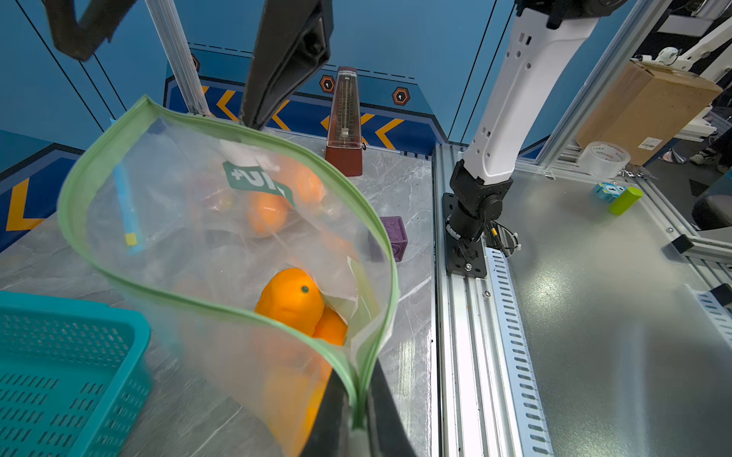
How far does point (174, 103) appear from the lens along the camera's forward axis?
28.83 inches

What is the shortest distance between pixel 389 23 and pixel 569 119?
47.7 cm

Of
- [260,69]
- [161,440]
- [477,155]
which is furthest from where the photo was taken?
[477,155]

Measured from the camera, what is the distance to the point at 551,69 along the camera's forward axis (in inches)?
11.20

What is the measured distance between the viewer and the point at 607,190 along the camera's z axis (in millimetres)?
627

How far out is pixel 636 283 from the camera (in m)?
0.48

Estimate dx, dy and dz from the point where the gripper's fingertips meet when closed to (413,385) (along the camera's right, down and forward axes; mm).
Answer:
(74, 152, 248)

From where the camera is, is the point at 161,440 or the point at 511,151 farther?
the point at 511,151

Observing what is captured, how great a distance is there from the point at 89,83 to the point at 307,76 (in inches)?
25.78

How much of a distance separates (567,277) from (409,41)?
1.860 feet

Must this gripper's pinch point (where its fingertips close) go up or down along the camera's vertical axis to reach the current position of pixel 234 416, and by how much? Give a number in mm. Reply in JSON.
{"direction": "down", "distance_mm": 164}

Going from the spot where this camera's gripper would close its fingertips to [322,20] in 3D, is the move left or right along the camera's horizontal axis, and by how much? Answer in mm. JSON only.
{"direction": "left", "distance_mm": 19}

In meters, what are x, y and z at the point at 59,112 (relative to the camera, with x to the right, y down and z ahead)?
(-0.565, -0.198, 0.484)

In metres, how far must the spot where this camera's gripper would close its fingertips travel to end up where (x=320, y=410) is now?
0.03

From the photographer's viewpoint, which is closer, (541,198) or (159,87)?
(541,198)

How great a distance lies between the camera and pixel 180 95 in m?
0.75

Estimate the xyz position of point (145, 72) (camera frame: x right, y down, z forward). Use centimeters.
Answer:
(-52.6, -35.2, 63.3)

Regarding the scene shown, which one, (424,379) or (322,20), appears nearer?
(322,20)

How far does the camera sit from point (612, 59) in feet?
1.68

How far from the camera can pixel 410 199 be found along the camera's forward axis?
579 mm

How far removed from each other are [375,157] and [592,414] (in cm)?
58.6

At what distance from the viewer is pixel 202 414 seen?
0.30 metres

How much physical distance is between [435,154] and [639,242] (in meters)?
0.48

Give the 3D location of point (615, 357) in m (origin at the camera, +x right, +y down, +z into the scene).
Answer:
(0.392, 0.190, 0.389)

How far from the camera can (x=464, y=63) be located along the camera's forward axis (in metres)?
0.59

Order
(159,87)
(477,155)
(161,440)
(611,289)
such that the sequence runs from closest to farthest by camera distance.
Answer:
(161,440)
(477,155)
(611,289)
(159,87)

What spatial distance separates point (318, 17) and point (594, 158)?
2.837ft
